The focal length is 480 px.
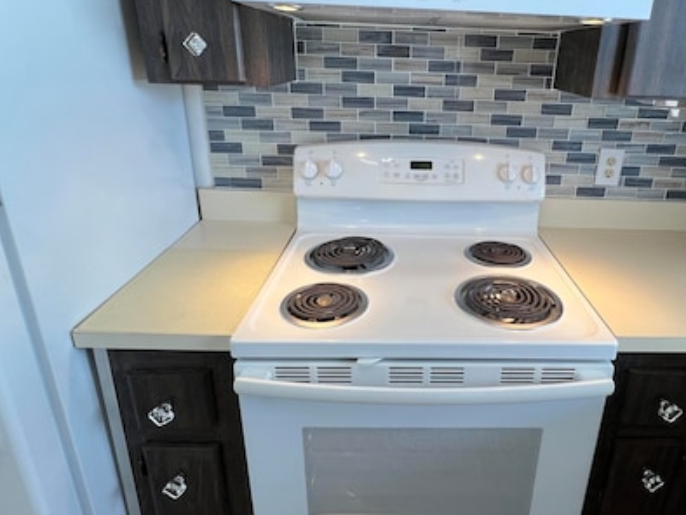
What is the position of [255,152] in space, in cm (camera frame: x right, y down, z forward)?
(-26, -34, 154)

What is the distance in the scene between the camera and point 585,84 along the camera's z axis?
1.07 m

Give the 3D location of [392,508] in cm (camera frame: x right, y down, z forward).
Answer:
(13, 59, 118)

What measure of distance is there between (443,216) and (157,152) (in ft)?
2.70

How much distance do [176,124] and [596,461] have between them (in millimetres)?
1453

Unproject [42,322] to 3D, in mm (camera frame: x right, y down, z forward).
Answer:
(-534, 112, 985)

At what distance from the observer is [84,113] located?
107 cm

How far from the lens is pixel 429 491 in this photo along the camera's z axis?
1.15 metres

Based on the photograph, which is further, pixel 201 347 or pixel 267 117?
pixel 267 117

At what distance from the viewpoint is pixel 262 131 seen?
1.51 m

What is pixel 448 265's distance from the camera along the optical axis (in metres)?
1.28

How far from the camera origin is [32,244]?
3.11 ft

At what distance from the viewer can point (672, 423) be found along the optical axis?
3.47ft

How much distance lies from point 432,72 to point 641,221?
86 centimetres

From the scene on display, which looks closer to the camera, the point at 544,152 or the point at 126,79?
the point at 126,79

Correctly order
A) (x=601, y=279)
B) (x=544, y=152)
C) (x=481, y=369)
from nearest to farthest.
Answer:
(x=481, y=369), (x=601, y=279), (x=544, y=152)

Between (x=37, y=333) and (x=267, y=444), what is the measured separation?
1.60 ft

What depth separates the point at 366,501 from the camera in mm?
1180

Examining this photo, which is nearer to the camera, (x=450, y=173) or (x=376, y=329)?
(x=376, y=329)

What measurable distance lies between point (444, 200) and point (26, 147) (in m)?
0.98

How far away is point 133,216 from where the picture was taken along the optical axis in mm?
1284

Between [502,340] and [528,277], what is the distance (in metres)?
0.32

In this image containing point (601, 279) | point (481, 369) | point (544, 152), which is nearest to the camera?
point (481, 369)
